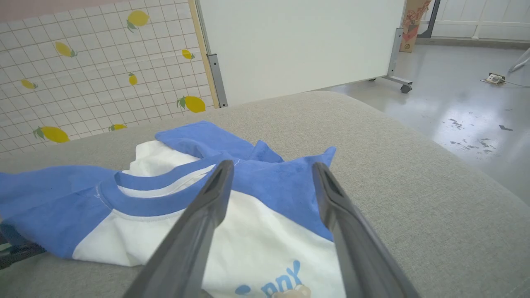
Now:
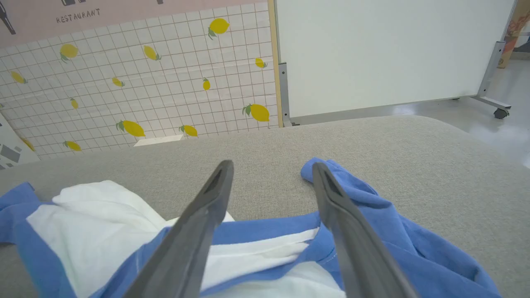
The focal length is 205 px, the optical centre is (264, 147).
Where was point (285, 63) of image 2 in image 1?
[215, 55]
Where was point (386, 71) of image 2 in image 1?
[310, 58]
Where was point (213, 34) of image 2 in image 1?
[133, 26]
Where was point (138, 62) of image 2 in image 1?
[51, 60]
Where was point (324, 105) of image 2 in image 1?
[259, 94]
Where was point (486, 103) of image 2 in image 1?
[394, 81]
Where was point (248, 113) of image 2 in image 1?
[183, 106]
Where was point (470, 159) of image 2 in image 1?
[348, 116]
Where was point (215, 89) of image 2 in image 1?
[143, 83]
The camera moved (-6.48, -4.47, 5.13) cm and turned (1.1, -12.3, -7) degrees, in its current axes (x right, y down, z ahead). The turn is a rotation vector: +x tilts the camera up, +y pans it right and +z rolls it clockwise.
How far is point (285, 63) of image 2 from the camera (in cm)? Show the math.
In image 1: (215, 55)
Lens distortion: small
With the camera's turn undone = (215, 55) rotated by (-1.1, 12.3, 7) degrees = (271, 59)
Disparity in x = 271 - 285 = -14 px
Pixels from centre = 271 - 264 = 7 px
Depth = (focal length * move right - pixels from centre * move ahead) / disparity = (205 * (-6.48) - 7 * 5.13) / (-14) = (-1328.4 - 35.91) / (-14) = -1364.31 / (-14) = 97.5 cm
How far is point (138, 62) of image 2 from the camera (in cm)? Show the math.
In image 1: (51, 60)
Lens distortion: too large to triangulate
Depth ~ 81.0 cm
